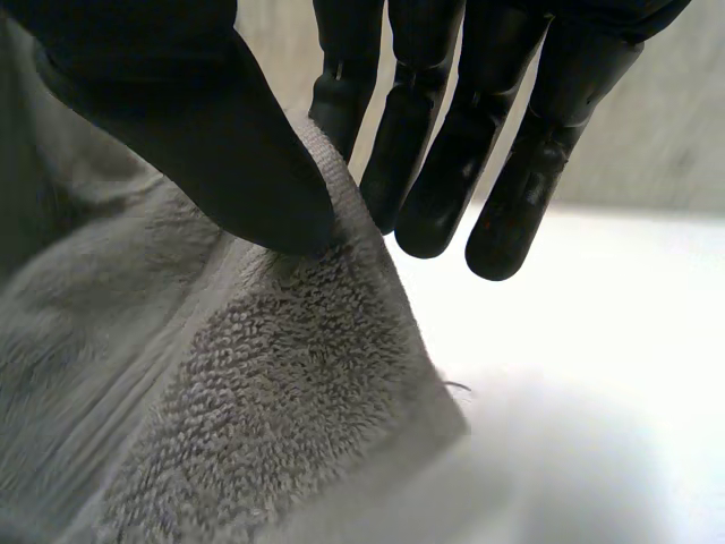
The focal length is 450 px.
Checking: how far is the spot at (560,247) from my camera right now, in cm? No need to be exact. Looks like 51 cm.
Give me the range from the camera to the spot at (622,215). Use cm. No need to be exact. About 61 cm from the camera.
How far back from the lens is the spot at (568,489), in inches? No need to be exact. It's about 9 in away.
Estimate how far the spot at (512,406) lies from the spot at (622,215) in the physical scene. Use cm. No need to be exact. Somewhere around 45 cm.
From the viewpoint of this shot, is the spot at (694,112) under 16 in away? No.
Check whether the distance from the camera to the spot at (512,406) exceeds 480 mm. No.
